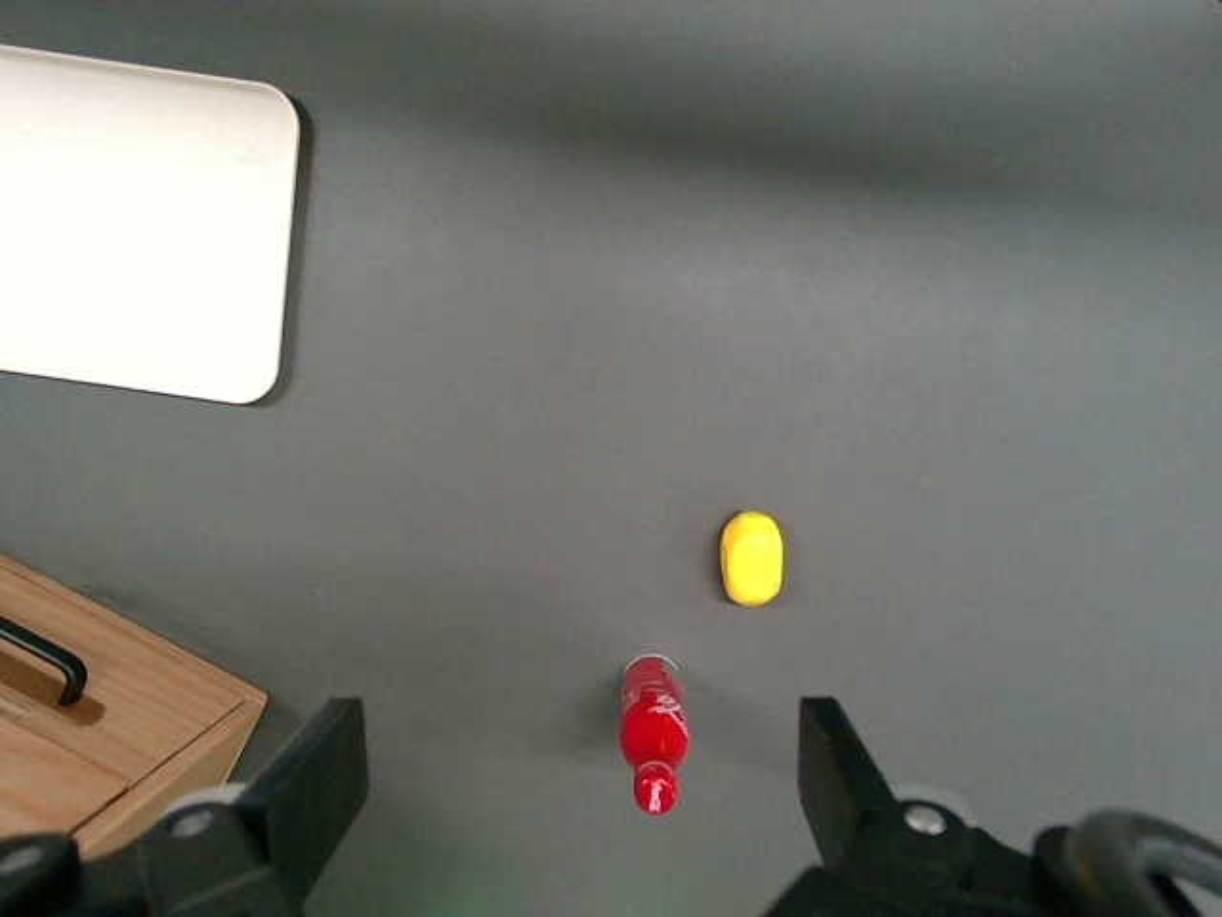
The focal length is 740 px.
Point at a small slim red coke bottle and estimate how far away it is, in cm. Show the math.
Position in the image: (652, 726)
Edges: (621, 735), (686, 735)
Size in pixels = 686 - 621 = 65 px
Real size ≈ 4.8 cm
Depth = focal length · real size / size in pixels = 740 · 4.8 / 65 = 54.6 cm
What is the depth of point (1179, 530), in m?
0.645
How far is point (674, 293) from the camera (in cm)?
62.5
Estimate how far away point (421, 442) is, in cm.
64.1
